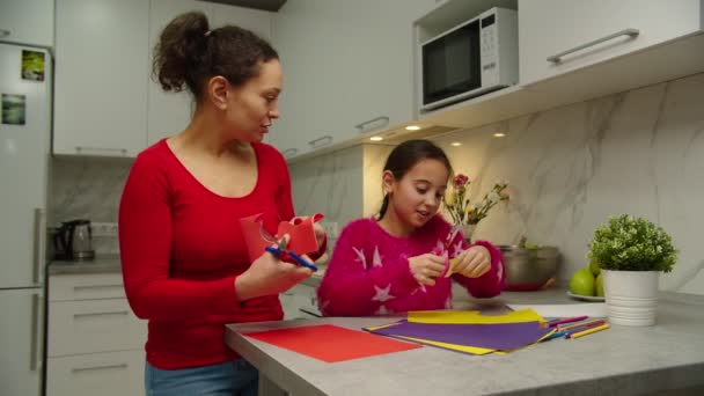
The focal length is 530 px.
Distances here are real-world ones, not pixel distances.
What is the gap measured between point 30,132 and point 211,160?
2054 mm

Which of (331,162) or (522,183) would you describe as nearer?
(522,183)

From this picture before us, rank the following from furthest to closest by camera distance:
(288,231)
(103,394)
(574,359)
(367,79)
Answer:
(103,394)
(367,79)
(288,231)
(574,359)

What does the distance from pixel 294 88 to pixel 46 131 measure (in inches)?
49.7

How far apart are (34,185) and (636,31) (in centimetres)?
259

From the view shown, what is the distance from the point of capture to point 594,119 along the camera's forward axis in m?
1.63

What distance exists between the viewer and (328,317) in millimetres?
1116

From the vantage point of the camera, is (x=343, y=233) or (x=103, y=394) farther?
(x=103, y=394)

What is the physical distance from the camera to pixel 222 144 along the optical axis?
1032 mm

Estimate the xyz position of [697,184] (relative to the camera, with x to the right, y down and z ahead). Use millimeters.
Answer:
(874, -34, 1350)

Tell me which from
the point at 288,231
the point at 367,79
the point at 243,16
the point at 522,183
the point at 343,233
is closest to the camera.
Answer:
the point at 288,231

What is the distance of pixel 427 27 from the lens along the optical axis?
1.89m

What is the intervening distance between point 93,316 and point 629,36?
8.42ft

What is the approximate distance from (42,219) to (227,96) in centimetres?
203

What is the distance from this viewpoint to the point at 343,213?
2.73 meters

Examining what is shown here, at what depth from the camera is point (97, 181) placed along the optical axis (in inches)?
128

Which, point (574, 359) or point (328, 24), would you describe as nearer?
point (574, 359)

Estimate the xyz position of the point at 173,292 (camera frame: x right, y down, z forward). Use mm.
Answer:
(-284, 150, 847)

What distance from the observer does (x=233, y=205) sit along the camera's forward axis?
3.18 ft

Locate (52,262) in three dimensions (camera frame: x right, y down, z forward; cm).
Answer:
(-159, 34, 283)

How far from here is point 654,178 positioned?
1.46 m

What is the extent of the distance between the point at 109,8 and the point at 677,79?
2776mm

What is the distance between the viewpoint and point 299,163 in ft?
10.7
